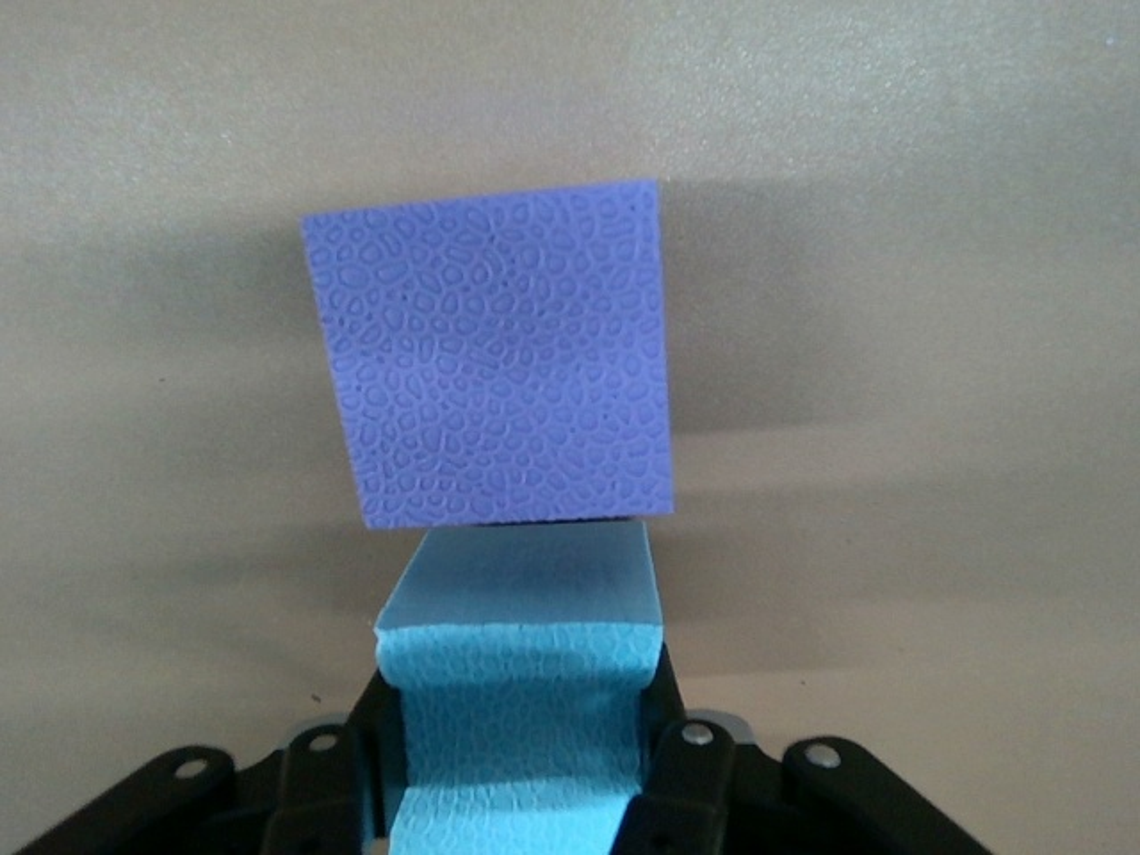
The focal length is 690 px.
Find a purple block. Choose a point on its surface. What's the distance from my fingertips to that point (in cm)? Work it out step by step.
Where the fingertips would meet: pixel (529, 681), depth ≈ 16.4 cm
Purple block: pixel (492, 325), depth ≈ 12.0 cm
Forward = object depth − fingertip depth = 12.0 − 16.4 = -4.4 cm
Right of the fingertips ≈ -0.3 cm
Down from the fingertips ≈ -7.8 cm
Straight-line distance = √(forward² + right² + down²) = √((-4.4)² + (-0.3)² + (-7.8)²) = 9.0 cm
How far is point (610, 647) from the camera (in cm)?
13.0
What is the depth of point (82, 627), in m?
0.225
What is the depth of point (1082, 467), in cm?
18.2
